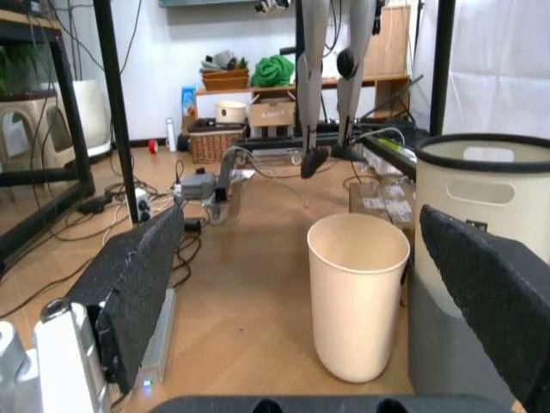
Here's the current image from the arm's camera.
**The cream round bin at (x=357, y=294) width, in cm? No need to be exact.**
19 cm

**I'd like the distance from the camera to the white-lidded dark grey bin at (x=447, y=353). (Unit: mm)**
494 mm

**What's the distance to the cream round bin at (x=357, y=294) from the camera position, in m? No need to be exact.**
0.55 m

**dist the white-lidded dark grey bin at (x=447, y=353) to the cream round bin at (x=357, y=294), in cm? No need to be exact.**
17 cm

